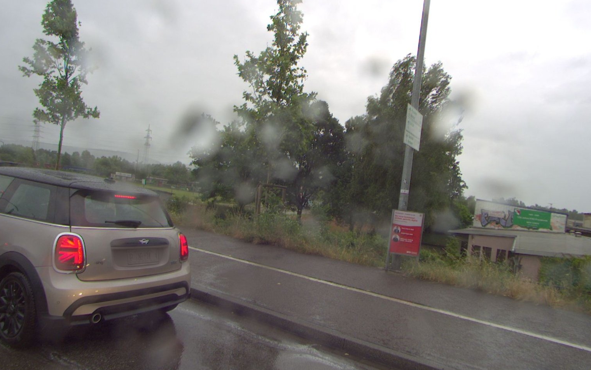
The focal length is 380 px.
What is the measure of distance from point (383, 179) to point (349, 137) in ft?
30.9

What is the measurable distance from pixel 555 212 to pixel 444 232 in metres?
13.3

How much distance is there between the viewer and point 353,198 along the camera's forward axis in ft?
120

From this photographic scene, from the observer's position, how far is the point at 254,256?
26.2 ft

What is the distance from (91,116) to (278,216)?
1161cm

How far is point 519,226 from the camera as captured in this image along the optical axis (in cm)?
4949

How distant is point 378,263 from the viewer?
877cm

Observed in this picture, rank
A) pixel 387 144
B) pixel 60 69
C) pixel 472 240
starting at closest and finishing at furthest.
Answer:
pixel 60 69 < pixel 387 144 < pixel 472 240

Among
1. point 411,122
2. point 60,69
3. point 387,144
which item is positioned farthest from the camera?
point 387,144

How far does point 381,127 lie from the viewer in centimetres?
3205

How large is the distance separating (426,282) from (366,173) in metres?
25.6

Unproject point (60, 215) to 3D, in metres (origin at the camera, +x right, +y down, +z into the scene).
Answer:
(-1.96, 0.24, 3.15)

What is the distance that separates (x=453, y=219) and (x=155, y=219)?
2001 inches

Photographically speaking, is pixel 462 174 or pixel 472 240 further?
pixel 462 174

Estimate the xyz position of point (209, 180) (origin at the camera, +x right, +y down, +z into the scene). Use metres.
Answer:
(-9.45, -0.48, 42.22)

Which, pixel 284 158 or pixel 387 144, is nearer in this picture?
pixel 387 144

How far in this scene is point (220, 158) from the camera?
43.5 m

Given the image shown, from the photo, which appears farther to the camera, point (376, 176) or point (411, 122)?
point (376, 176)

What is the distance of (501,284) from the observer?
284 inches

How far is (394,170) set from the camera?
3286 centimetres

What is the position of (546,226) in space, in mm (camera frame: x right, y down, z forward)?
(31165, 4907, 48055)

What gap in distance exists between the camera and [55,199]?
3.30 m

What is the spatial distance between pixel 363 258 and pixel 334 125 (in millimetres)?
32666
